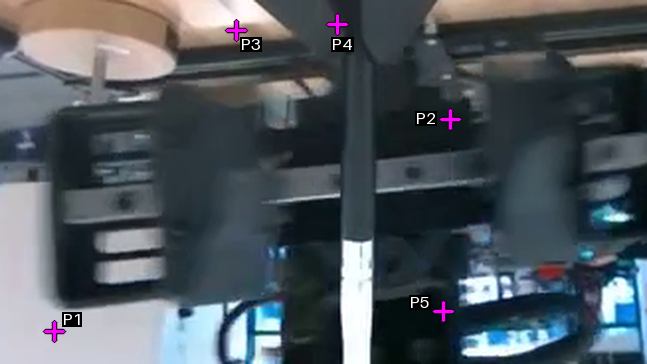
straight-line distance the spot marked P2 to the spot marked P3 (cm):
51
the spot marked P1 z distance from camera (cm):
58
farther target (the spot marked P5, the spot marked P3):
spot marked P3
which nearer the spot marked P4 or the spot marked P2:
spot marked P4
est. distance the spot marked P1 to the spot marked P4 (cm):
55
